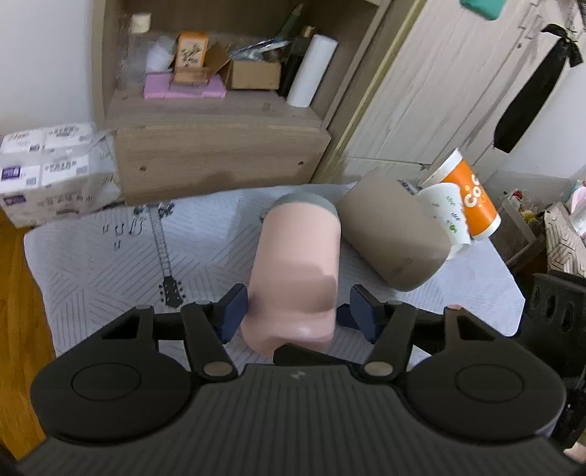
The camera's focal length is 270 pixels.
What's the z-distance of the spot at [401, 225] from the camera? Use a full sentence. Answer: Looking through the camera, the spot at [401, 225] is about 0.213 meters away.
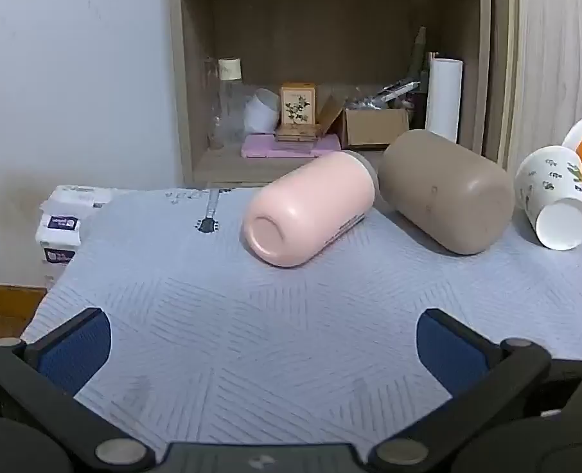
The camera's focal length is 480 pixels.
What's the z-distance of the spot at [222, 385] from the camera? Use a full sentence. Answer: Looking through the camera, the spot at [222, 385] is about 0.232 meters away.
